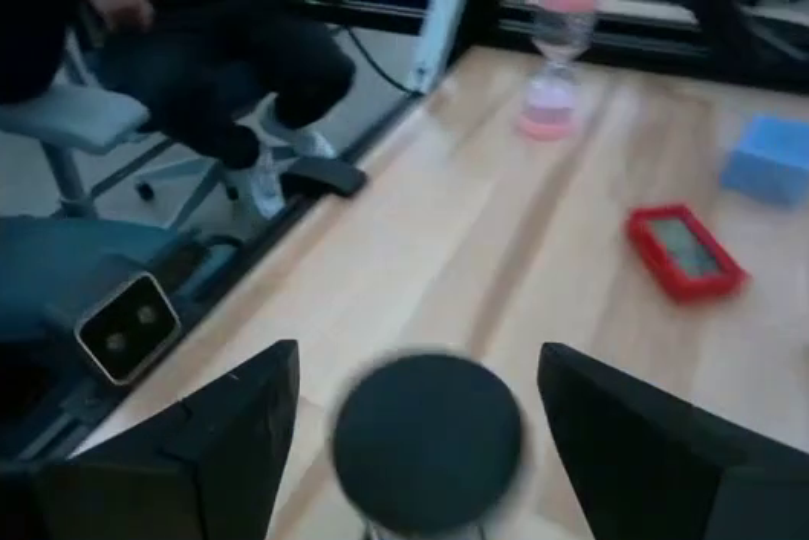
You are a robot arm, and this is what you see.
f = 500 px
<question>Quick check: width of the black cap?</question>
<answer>1.8 inches</answer>
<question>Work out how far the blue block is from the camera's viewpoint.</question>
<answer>11.5 inches</answer>
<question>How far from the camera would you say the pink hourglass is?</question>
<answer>14.3 inches</answer>
